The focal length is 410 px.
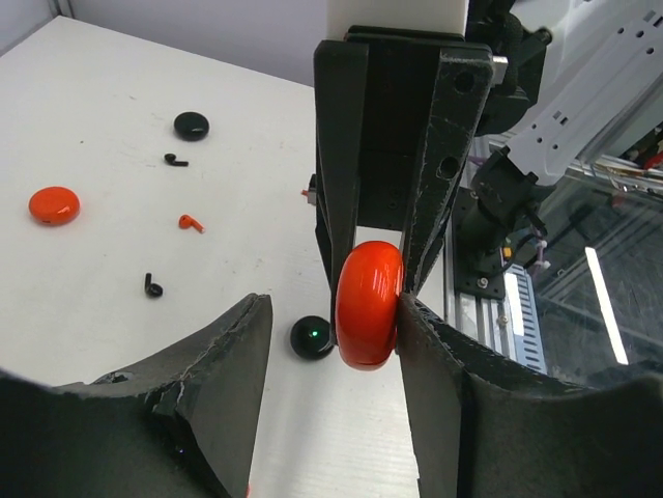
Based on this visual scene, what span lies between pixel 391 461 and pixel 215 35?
0.729 meters

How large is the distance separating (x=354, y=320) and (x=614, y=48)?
1.371 ft

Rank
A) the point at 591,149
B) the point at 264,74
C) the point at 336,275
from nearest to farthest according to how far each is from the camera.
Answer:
the point at 336,275
the point at 264,74
the point at 591,149

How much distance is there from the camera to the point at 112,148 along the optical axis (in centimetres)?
54.5

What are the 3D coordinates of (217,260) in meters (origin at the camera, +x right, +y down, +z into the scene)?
(-0.135, 0.009, 0.479)

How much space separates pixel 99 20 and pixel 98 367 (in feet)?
2.196

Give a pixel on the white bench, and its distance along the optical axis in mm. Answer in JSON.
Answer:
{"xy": [93, 62], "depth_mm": 643}

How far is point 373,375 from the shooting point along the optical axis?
43.7 centimetres

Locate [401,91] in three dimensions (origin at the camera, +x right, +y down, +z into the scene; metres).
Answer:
(0.029, -0.068, 0.171)

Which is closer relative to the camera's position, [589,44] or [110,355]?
[589,44]

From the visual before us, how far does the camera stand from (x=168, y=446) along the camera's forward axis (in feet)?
0.203

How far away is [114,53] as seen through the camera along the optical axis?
669mm

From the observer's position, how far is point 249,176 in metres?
0.569

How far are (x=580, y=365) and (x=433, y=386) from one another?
96.2cm

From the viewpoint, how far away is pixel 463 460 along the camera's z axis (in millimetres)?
69

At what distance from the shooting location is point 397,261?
15.0 cm

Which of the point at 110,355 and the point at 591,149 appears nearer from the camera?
the point at 110,355

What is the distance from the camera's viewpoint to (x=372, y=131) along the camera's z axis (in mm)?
185
